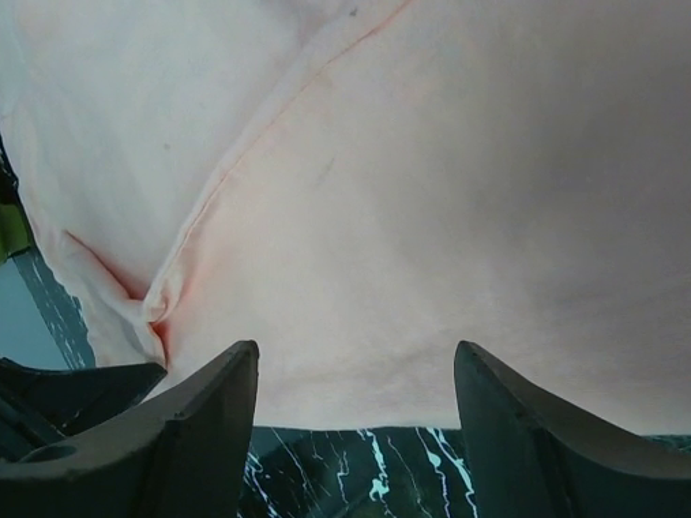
Find the distance between pixel (312,419) and the camera.
0.285 m
So which is further, pixel (281,513) or pixel (138,72)?
pixel (281,513)
Which is nearest the camera out of pixel (270,216) and pixel (82,224)?
pixel (270,216)
Quick check: how far is pixel (82,224) from pixel (312,419)?
0.292 m
Compute the norm of the vector from pixel (270,216) to pixel (667,67).
0.167 m
What's the depth to pixel (667,67)?
0.110 m
